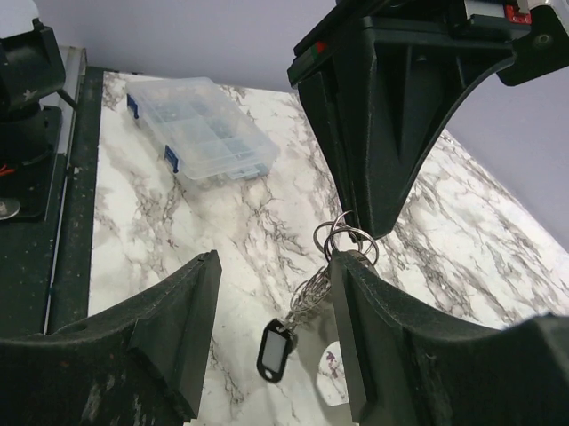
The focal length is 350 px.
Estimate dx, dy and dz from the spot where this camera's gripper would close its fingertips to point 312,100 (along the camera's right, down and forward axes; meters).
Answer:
(0.018, -0.074, 0.016)

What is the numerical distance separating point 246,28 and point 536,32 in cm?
55.6

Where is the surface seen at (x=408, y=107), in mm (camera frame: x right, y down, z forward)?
(53, -47, 151)

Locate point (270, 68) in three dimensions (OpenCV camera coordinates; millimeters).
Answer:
(-34, -302, 714)

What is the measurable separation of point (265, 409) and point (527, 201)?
63.0cm

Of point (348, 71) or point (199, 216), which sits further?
point (199, 216)

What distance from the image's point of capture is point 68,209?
1.218 ft

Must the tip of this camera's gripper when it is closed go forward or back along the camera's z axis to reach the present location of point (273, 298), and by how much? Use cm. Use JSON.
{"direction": "forward", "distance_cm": 21.1}

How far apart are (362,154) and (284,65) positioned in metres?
0.641

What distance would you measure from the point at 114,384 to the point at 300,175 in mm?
470

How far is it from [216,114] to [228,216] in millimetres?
165

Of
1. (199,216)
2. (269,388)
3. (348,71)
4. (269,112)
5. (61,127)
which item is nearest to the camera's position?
(348,71)

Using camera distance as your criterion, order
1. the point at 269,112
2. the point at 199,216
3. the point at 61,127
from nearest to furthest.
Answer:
the point at 199,216 → the point at 61,127 → the point at 269,112

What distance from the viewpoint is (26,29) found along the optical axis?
0.980 feet

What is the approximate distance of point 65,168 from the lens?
1.334 feet

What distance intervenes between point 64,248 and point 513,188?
2.463 feet

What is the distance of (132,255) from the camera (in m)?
0.349

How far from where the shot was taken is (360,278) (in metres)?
0.107

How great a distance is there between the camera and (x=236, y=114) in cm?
50.7

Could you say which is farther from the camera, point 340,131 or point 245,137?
point 245,137

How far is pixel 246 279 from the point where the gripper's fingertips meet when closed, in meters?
0.227

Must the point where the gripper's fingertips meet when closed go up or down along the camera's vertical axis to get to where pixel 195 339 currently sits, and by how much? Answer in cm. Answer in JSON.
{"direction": "down", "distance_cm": 2.0}

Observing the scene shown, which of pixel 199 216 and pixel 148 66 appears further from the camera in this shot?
pixel 148 66

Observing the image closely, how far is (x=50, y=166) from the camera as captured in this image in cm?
39.1

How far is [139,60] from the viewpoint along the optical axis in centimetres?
62.6

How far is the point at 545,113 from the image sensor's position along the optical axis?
62.0 centimetres

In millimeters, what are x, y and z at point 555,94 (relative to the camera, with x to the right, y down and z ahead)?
(470, -212, 603)
